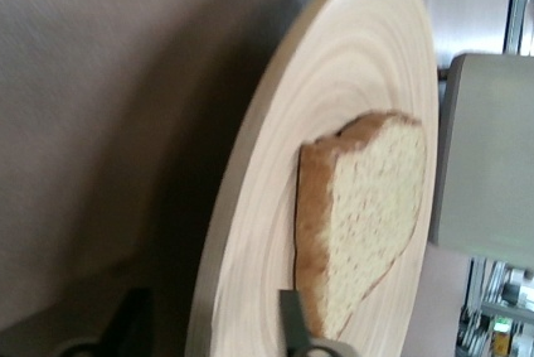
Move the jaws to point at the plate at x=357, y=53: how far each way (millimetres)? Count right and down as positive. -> 65, -103
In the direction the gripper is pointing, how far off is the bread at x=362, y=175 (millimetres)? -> 83
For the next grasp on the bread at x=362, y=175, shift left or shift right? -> right
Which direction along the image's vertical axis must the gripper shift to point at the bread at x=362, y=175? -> up
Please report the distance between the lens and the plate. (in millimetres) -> 239
